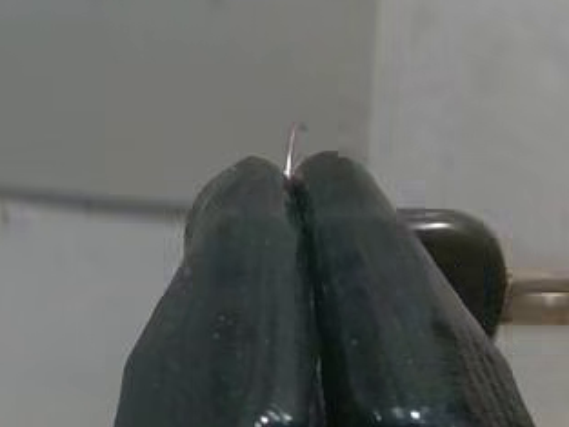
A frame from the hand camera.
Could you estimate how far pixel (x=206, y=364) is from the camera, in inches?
2.4 inches
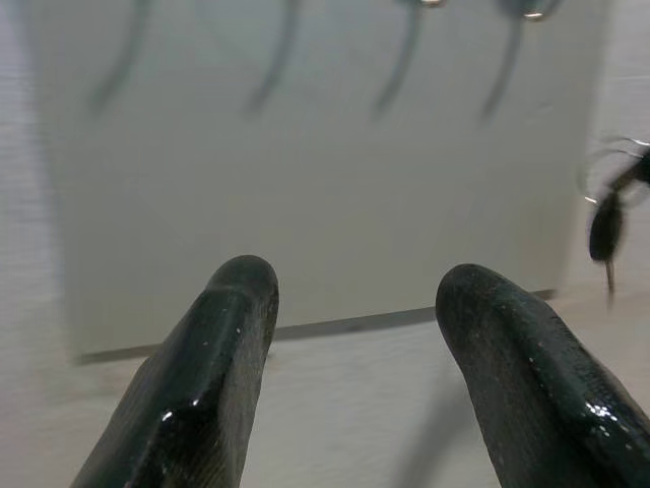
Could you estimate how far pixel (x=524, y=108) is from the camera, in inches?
8.7 inches
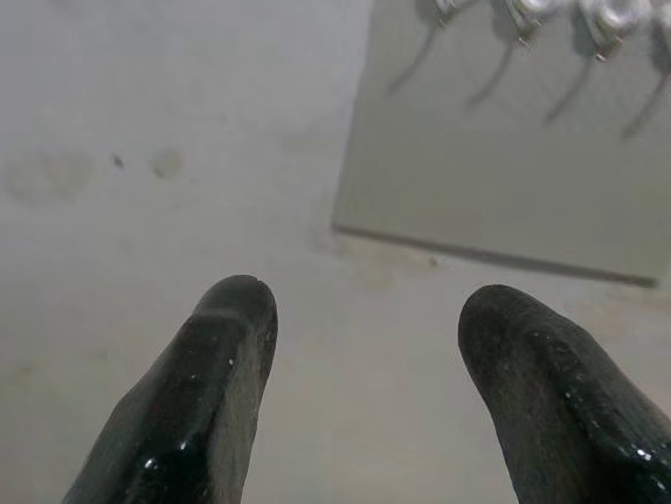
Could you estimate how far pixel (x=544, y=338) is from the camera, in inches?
2.9 inches
